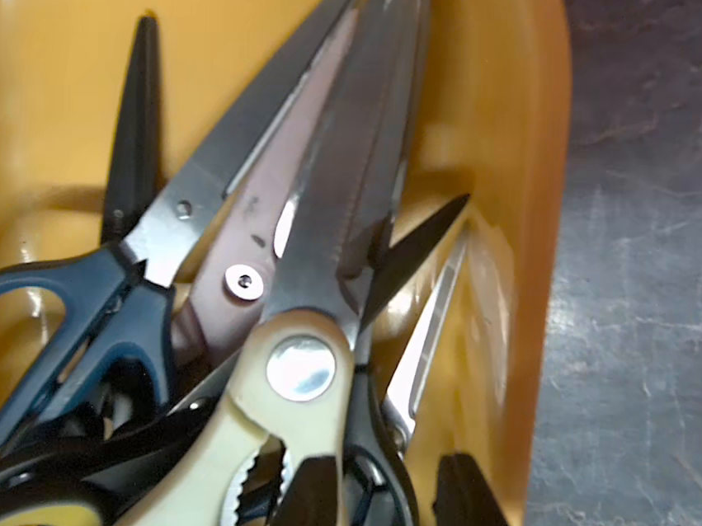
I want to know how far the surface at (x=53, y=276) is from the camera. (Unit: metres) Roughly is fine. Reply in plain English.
The surface at (x=53, y=276) lies at roughly 0.15 m from the camera.
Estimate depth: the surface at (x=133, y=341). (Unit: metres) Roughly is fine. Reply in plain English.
The depth of the surface at (x=133, y=341) is 0.15 m.
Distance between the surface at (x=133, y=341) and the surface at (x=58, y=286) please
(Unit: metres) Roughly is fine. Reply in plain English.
The distance separating the surface at (x=133, y=341) and the surface at (x=58, y=286) is roughly 0.02 m.
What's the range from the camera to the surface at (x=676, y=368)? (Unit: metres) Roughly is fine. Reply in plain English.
The camera sees the surface at (x=676, y=368) at a depth of 0.17 m.
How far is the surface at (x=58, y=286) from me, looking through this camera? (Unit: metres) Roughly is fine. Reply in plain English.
The z-distance from the camera to the surface at (x=58, y=286) is 0.15 m.
